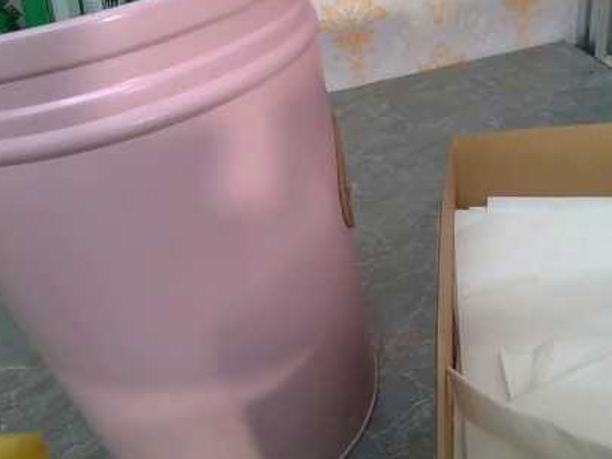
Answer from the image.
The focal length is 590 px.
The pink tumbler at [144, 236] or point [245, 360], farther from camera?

point [245, 360]

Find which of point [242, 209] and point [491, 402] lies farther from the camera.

point [491, 402]

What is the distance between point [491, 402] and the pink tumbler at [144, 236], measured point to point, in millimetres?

99

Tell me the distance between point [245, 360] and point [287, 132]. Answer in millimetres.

60

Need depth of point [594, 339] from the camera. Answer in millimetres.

187

